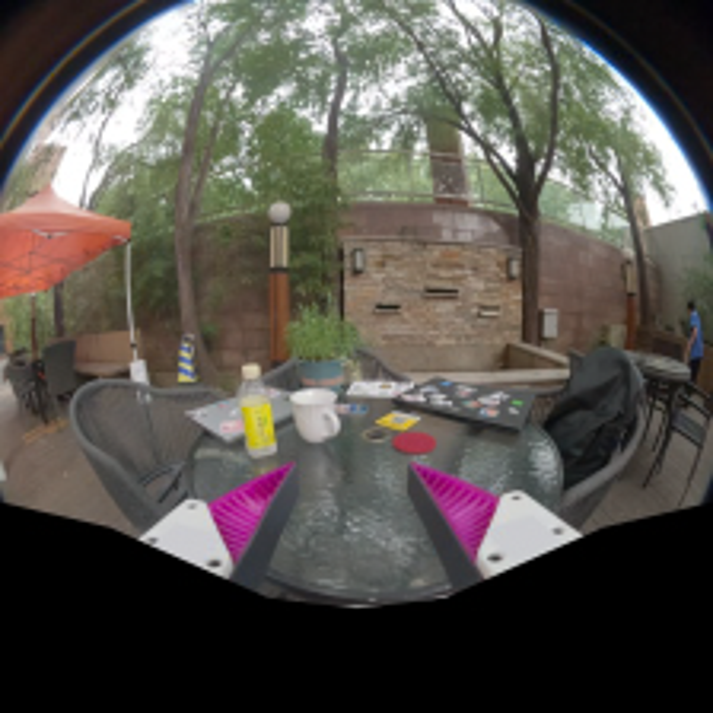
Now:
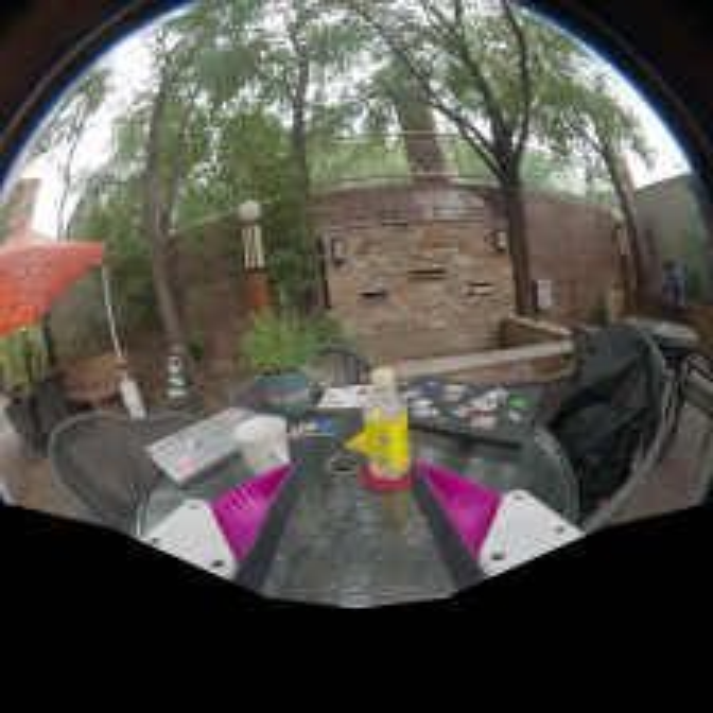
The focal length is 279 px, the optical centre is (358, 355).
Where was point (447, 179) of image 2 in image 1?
[468, 203]
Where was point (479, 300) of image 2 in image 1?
[486, 323]
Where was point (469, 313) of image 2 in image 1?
[476, 334]
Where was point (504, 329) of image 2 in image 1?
[507, 353]
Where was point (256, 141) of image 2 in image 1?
[286, 143]
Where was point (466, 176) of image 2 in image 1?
[487, 201]
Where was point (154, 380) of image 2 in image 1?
[160, 364]
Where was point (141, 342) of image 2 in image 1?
[153, 324]
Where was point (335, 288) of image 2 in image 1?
[351, 296]
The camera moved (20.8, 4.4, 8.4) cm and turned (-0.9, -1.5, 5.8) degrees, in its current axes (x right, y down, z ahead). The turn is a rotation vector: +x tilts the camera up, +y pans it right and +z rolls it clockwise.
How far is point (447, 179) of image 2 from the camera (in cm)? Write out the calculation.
Same point in image 1: (468, 203)
Lens distortion: too large to triangulate
Depth by eye ≈ 311.6 cm
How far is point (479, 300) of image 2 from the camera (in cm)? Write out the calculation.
Same point in image 1: (486, 323)
Lens distortion: too large to triangulate
Depth by eye ≈ 352.0 cm
